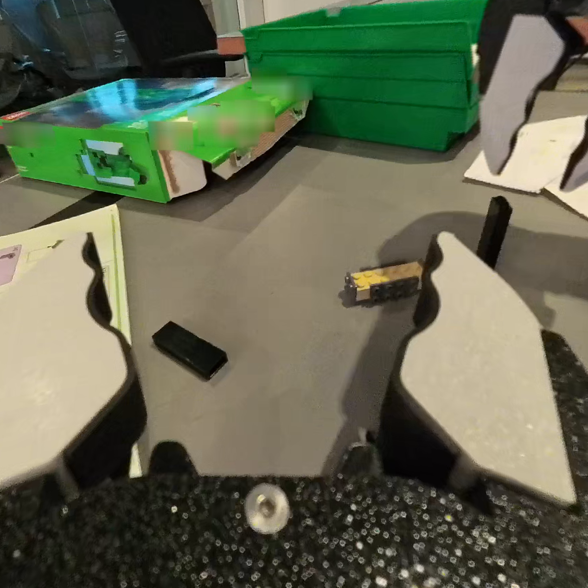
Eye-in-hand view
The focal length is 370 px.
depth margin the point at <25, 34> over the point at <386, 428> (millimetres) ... 2647
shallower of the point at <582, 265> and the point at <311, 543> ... point at <311, 543>
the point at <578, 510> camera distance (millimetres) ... 62
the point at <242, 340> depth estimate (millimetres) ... 234
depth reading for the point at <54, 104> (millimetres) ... 433
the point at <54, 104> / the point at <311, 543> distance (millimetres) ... 568
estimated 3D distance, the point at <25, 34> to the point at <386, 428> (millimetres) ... 4167
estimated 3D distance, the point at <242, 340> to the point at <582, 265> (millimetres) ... 232
